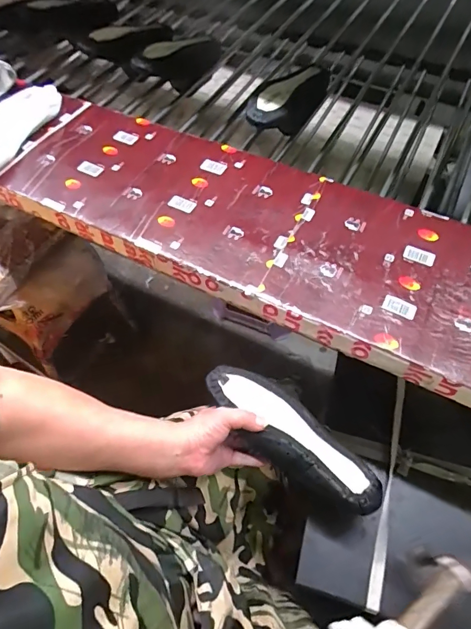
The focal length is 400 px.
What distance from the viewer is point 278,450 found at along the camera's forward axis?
540 mm

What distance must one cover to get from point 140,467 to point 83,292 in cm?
59.4

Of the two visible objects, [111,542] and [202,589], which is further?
[202,589]

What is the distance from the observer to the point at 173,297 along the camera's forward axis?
142.7 centimetres

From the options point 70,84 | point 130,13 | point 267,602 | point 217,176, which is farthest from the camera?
point 130,13

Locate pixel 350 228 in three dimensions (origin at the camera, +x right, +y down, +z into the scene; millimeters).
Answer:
(164, -123, 574)

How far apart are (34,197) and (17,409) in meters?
0.376

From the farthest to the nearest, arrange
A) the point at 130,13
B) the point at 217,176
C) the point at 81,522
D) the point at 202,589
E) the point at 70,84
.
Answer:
the point at 130,13
the point at 70,84
the point at 217,176
the point at 202,589
the point at 81,522

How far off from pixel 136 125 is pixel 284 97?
272 mm

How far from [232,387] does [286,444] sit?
4.17 inches

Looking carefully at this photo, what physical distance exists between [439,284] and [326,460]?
0.883 ft

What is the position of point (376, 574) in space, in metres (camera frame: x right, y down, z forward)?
(0.184, 0.340, 0.525)

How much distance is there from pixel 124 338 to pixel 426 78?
1218mm

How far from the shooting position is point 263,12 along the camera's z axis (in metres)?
1.106

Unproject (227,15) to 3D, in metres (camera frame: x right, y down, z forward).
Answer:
(-0.021, -0.810, 1.086)

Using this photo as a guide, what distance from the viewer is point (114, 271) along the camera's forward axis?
58.46 inches

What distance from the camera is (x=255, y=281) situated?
0.524 m

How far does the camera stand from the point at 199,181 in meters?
0.628

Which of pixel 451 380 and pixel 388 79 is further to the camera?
pixel 388 79

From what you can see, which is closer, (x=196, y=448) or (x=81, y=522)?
(x=81, y=522)

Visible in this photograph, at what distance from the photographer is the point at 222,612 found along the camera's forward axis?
0.446 metres

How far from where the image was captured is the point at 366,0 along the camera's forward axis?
1.061 meters

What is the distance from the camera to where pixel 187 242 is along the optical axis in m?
0.569
